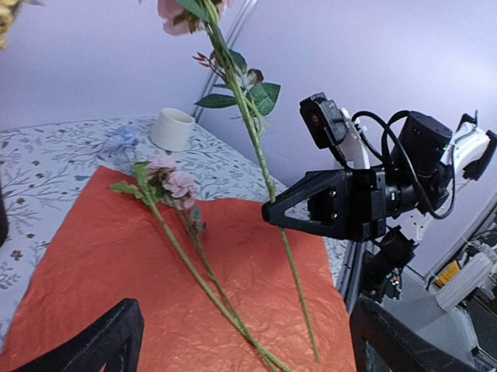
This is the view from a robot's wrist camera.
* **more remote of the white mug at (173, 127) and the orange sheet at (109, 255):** The white mug.
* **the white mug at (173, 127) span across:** 97 millimeters.
